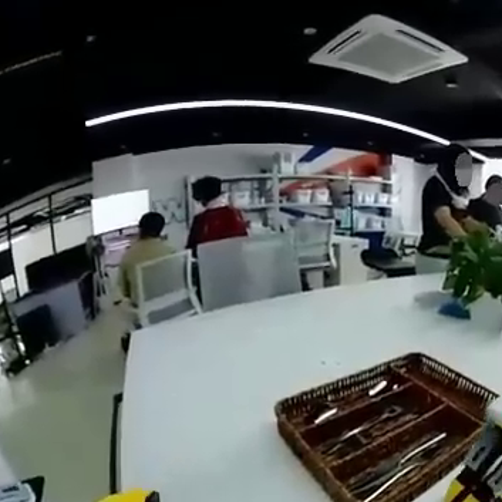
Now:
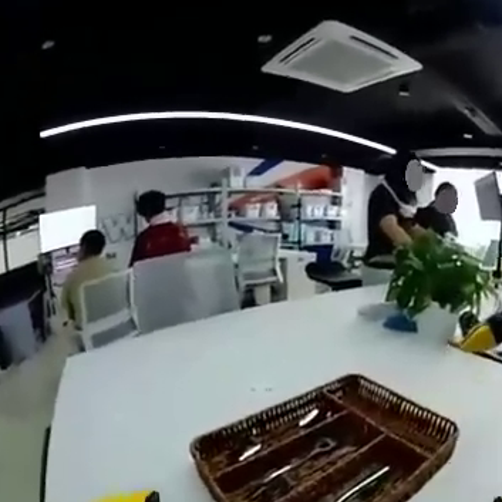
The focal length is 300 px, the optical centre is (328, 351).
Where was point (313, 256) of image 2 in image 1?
[366, 243]
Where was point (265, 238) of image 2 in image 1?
[318, 223]
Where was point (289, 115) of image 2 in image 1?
[338, 104]
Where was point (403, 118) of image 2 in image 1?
[451, 109]
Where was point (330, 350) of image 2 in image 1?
[392, 331]
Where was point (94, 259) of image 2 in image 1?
[149, 241]
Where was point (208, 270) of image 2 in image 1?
[267, 254]
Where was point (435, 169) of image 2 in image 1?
[484, 160]
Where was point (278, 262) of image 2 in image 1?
[331, 247]
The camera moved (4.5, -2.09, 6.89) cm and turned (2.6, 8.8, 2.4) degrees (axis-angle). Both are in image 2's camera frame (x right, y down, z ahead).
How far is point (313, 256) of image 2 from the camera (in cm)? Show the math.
Match in image 1: (366, 243)
Lens distortion: too large to triangulate
Depth ≈ 312.2 cm
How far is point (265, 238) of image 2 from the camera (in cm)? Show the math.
Match in image 1: (318, 223)
Lens distortion: too large to triangulate
Depth ≈ 281.6 cm
